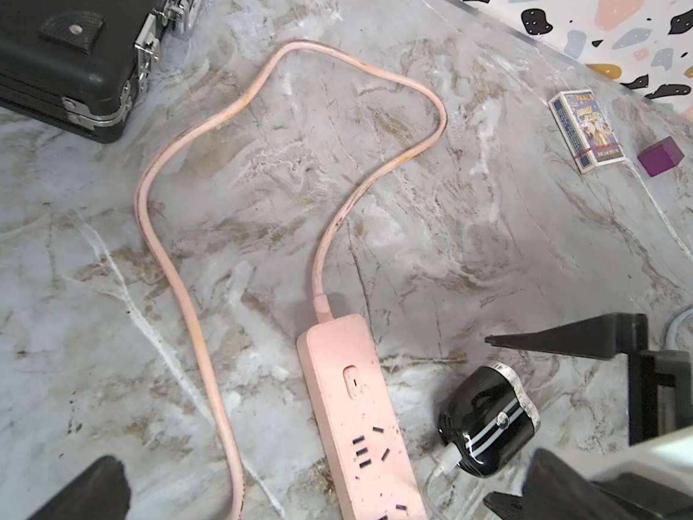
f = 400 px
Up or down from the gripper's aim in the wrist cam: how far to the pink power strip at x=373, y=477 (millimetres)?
Estimate: 130mm down.
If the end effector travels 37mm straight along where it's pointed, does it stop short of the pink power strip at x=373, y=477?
yes
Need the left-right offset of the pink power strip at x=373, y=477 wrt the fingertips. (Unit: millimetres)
28mm to the right or so.
